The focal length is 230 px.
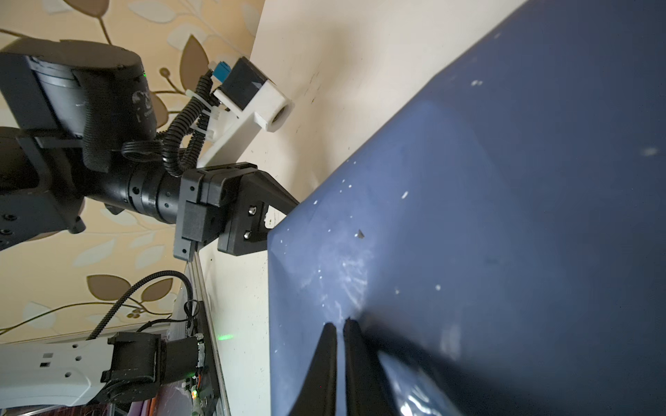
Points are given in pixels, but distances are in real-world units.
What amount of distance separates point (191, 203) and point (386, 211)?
0.506 ft

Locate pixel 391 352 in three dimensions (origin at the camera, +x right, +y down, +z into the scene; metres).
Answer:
(0.022, 0.054, 0.092)

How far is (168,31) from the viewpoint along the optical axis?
1.550 feet

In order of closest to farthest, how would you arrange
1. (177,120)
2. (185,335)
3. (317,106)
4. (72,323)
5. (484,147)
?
(484,147) < (177,120) < (317,106) < (185,335) < (72,323)

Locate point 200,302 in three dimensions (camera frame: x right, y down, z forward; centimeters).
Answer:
(-29.7, 20.0, 50.8)

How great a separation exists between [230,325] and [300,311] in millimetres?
323

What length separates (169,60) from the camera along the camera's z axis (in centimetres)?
49.1

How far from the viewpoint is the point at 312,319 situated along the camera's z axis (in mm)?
124

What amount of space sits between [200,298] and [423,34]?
60.4 centimetres

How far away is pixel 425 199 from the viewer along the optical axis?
8.4 centimetres

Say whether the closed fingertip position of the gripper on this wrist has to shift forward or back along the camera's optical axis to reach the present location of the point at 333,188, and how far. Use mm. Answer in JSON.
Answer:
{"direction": "forward", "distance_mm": 33}

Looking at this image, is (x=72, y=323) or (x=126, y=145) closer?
(x=126, y=145)

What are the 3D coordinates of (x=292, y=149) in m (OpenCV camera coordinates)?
(-0.057, -0.066, 0.300)

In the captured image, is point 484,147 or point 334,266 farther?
point 334,266

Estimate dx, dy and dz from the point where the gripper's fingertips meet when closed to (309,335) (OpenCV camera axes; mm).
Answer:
(-15, 13, 27)

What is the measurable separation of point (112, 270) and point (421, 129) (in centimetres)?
82.2

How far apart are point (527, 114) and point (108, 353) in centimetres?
55.9

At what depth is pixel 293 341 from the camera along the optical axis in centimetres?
13.0

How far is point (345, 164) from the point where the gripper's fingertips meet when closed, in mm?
76

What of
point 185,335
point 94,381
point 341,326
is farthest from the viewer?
point 185,335

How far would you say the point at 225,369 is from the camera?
1.237 ft

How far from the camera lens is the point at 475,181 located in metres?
0.070

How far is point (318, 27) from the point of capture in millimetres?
295

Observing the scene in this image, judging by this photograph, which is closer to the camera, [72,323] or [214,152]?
[214,152]

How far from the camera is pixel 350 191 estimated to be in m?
0.118

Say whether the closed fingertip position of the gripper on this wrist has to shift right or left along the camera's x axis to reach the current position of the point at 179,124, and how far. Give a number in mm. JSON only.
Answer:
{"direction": "left", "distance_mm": 123}

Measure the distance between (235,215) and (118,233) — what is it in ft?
1.910
